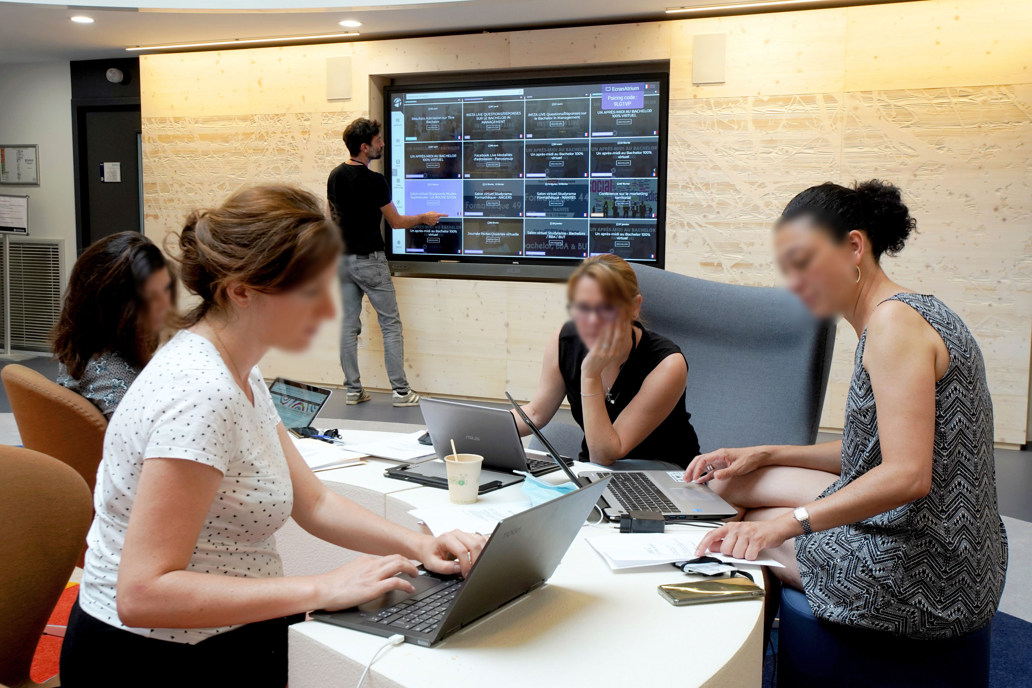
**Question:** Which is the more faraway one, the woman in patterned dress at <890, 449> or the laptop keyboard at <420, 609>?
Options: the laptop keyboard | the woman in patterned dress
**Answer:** the woman in patterned dress

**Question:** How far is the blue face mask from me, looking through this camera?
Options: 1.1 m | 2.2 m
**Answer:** 2.2 m

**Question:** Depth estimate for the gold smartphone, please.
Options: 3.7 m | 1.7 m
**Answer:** 1.7 m

